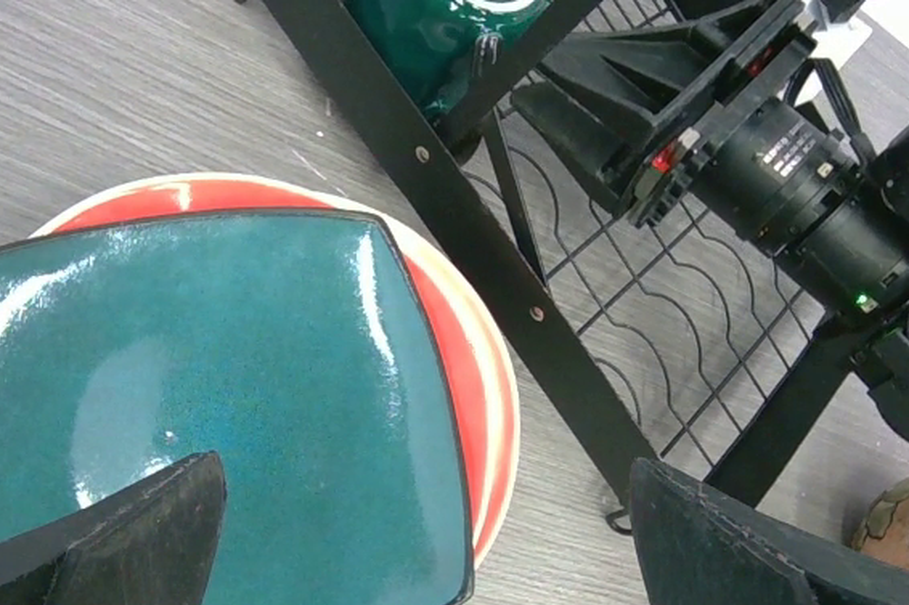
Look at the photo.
<question>how much distance between gripper fingers and the glossy square teal plate located at (164, 337)
Report lengths in centimeters.</question>
<answer>16.0</answer>
